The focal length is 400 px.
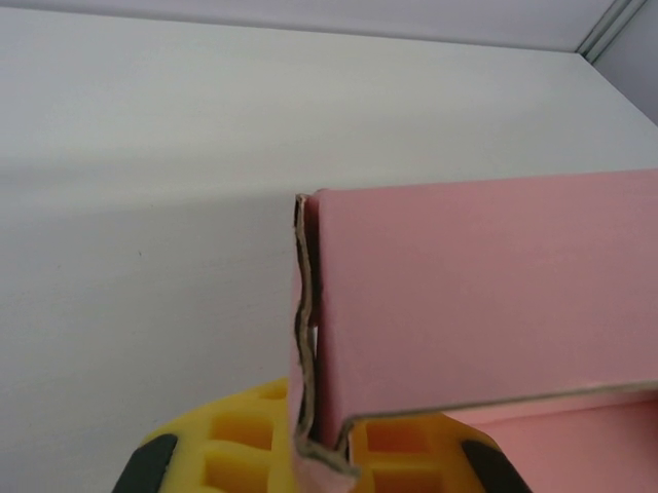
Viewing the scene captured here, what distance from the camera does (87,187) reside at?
0.249 metres

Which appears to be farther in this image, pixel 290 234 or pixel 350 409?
pixel 290 234

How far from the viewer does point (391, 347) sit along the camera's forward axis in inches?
2.63

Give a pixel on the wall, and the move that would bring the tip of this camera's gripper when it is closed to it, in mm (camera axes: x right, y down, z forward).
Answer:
[483,298], offset (27, -25, -19)

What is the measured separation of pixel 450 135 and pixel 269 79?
178 mm

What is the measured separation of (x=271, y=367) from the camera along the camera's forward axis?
217mm

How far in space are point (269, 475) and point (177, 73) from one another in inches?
13.63

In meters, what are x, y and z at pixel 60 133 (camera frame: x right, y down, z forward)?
(-0.177, -0.076, 0.266)

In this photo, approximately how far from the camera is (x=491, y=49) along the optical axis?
1.726 feet

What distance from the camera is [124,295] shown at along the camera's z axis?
218 mm

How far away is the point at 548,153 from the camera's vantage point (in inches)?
16.47

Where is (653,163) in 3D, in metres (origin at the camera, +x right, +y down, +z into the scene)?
(0.384, -0.097, 0.468)

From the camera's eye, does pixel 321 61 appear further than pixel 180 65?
Yes

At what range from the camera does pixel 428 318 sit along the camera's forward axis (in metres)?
0.071

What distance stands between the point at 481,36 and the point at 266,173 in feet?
1.404

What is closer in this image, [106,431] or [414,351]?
[414,351]

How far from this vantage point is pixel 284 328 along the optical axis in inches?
9.12

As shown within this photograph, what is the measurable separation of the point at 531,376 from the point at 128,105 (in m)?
0.320
